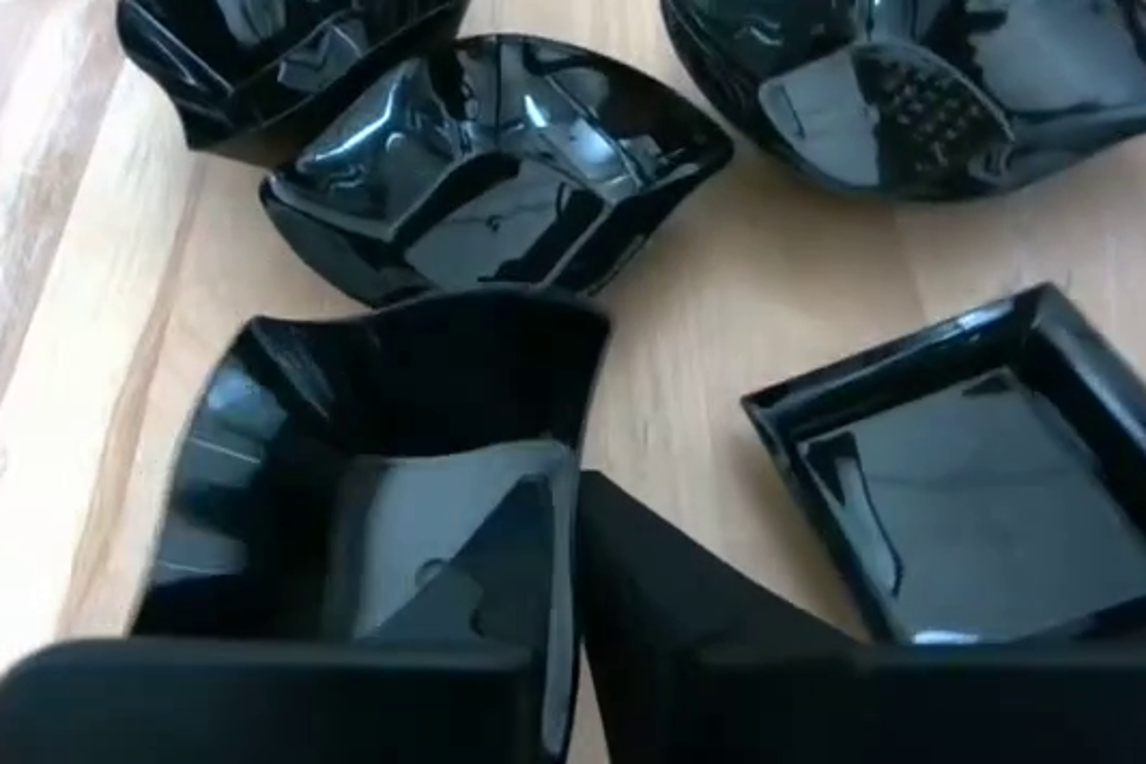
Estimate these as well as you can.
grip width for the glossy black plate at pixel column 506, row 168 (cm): 8.1
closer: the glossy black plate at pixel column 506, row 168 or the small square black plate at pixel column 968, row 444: small square black plate
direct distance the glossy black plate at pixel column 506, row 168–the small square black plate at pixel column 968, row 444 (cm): 10.8
